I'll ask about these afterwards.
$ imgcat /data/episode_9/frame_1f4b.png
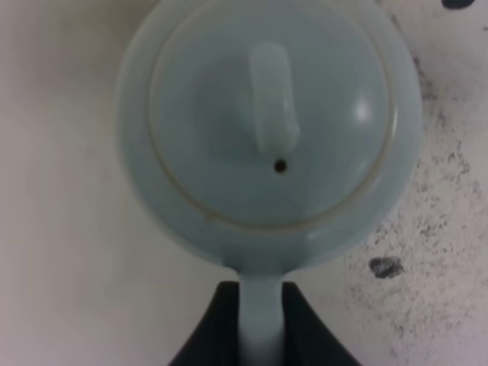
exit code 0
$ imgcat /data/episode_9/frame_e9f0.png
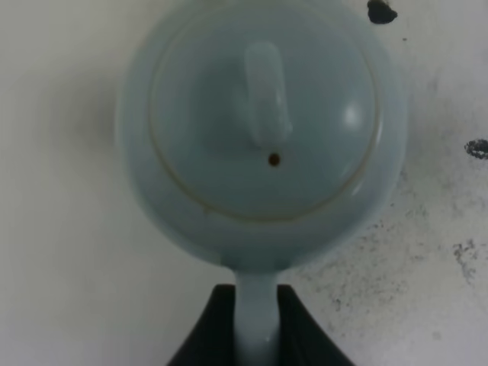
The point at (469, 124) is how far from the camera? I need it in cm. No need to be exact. 18 cm
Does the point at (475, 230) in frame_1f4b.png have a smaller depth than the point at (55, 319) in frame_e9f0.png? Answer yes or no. yes
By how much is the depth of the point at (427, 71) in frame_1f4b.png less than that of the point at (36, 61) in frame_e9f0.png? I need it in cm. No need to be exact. 6 cm
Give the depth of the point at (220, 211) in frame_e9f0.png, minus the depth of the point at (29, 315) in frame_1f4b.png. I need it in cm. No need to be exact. -4 cm
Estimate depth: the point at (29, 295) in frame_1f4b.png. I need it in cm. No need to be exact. 20 cm
